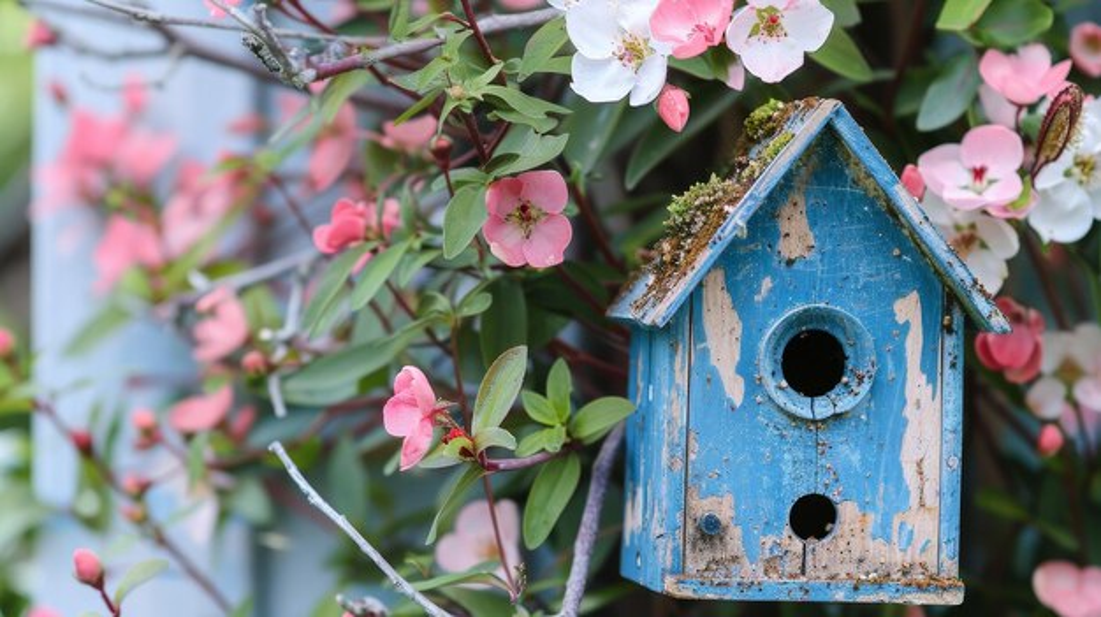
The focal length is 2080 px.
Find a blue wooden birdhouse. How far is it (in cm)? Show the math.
Pixel: (799, 380)
Edges: (788, 598), (816, 99)
Apparent size = √((816 - 788)² + (598 - 99)²) = 500 px
True size ≈ 22.0 cm
Depth = focal length · true size / apparent size = 2080 · 22.0 / 500 = 91.5 cm
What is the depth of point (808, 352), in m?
0.963
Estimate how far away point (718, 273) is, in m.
0.909
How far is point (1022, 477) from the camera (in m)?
1.207
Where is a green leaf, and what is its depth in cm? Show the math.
Pixel: (345, 370)
Edges: (287, 399), (424, 326)
Apparent size = √((424 - 287)² + (399 - 326)²) = 155 px
True size ≈ 7.8 cm
Depth = focal length · true size / apparent size = 2080 · 7.8 / 155 = 104.7 cm
